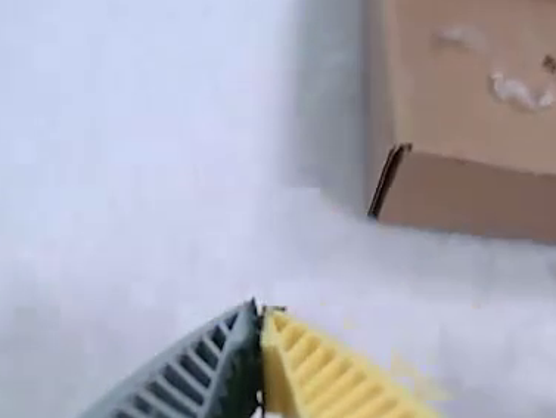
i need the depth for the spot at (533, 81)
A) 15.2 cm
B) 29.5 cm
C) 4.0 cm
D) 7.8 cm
B) 29.5 cm
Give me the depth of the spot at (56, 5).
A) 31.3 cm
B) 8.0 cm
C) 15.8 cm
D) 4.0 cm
A) 31.3 cm
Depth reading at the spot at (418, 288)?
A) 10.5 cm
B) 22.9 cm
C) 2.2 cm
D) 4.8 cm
B) 22.9 cm
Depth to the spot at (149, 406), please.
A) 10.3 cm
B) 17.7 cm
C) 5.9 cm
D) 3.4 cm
A) 10.3 cm
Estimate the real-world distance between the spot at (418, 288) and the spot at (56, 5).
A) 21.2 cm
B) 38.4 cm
A) 21.2 cm
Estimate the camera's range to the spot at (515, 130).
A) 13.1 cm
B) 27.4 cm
B) 27.4 cm
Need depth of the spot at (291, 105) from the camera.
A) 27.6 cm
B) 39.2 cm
A) 27.6 cm
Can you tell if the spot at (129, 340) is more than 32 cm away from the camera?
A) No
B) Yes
A) No
